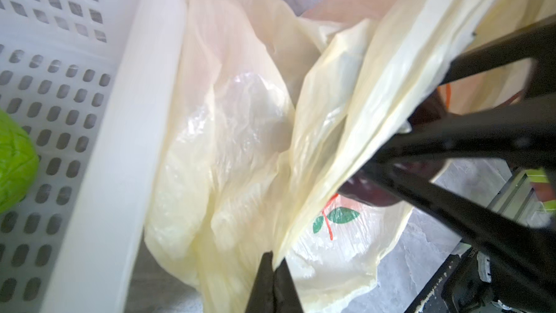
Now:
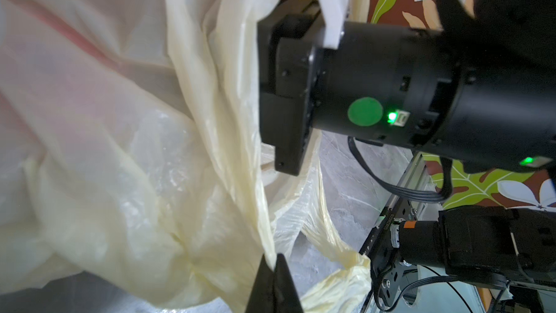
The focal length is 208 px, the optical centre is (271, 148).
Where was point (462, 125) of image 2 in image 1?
moved
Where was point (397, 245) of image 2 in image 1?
[487, 279]
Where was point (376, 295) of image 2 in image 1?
out of view
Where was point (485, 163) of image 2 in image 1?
moved
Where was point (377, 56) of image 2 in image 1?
moved
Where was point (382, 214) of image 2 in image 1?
[464, 240]
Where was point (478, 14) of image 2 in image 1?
moved
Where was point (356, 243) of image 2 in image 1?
[428, 266]
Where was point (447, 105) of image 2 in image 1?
moved
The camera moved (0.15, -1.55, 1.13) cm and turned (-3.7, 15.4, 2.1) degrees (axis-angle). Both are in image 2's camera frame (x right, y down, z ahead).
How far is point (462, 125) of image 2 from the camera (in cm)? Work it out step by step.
In image 1: it moved, so can't triangulate
Depth: about 8.7 cm
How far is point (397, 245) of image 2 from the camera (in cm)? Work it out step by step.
In image 1: (487, 279)
Lens distortion: small, but non-square pixels can throw off triangulation
Depth: about 33.0 cm
